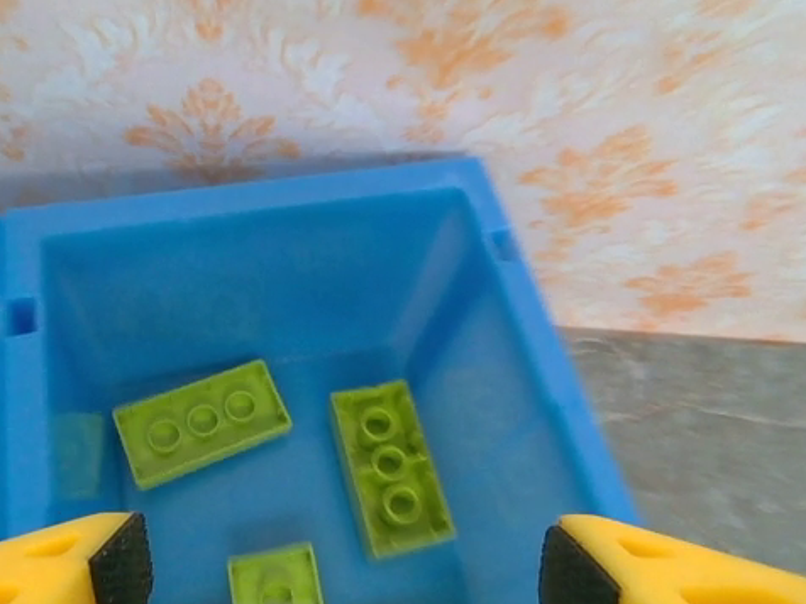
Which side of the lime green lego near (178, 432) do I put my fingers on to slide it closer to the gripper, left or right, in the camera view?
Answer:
left
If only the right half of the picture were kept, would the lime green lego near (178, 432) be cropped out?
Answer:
yes
